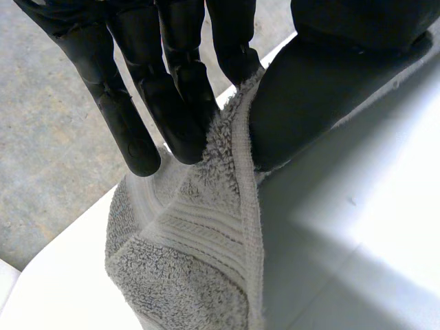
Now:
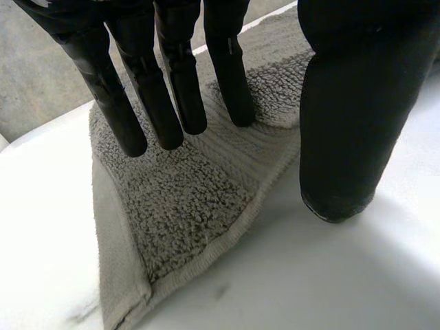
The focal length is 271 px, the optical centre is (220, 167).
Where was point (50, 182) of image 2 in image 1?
[82, 312]
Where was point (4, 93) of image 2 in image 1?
[8, 223]
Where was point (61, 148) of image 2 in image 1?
[80, 268]
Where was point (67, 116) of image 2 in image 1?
[74, 227]
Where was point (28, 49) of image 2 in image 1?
[26, 176]
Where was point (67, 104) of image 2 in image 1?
[71, 215]
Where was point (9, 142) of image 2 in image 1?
[20, 271]
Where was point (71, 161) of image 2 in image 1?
[96, 282]
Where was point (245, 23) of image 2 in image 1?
[217, 95]
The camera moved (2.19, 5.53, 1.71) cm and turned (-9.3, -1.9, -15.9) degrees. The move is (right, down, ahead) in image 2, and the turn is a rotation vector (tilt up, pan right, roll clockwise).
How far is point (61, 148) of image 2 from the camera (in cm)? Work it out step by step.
Match in image 1: (80, 268)
Lens distortion: small
With the camera's turn undone = (80, 268) rotated by (9.3, 1.9, 15.9) degrees = (80, 182)
Parallax in y = 182 - 148 = 34 px
Pixels from centre = 182 - 167 = 15 px
Depth = (focal length · move down - pixels from centre · move ahead) / parallax = (271 · 5.53 - 15 · 1.71) / 34 = (1498.63 - 25.65) / 34 = 1472.98 / 34 = 43.3 cm
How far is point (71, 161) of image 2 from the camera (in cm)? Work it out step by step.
Match in image 1: (96, 282)
Lens distortion: small
With the camera's turn undone = (96, 282) rotated by (9.3, 1.9, 15.9) degrees = (92, 198)
Parallax in y = 198 - 161 = 37 px
Pixels from centre = 198 - 167 = 31 px
Depth = (focal length · move down - pixels from centre · move ahead) / parallax = (271 · 5.53 - 31 · 1.71) / 37 = (1498.63 - 53.01) / 37 = 1445.62 / 37 = 39.1 cm
